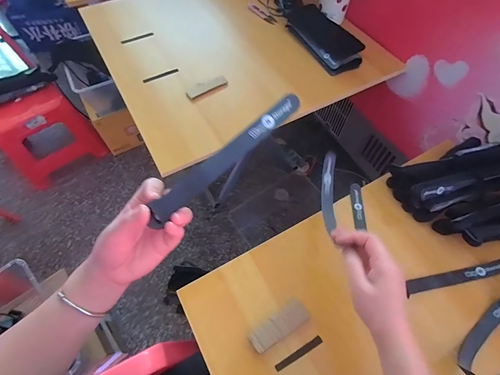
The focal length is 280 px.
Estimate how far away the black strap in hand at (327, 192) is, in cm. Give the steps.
Edge pixels: (328, 151), (328, 234)
True size ≈ 13.0 cm
Size in pixels = 234 − 151 = 83 px
Depth = focal length × true size ÷ size in pixels = 280 × 13.0 ÷ 83 = 43.9 cm
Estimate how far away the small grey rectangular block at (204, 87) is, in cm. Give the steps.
Edge pixels: (186, 96), (225, 78)
True size ≈ 8.8 cm
Size in pixels = √((225 − 186)² + (96 − 78)²) = 43 px
Depth = focal length × true size ÷ size in pixels = 280 × 8.8 ÷ 43 = 57.3 cm
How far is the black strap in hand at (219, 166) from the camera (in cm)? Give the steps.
Edge pixels: (148, 222), (295, 94)
True size ≈ 20.1 cm
Size in pixels = √((295 − 148)² + (222 − 94)²) = 195 px
Depth = focal length × true size ÷ size in pixels = 280 × 20.1 ÷ 195 = 28.9 cm
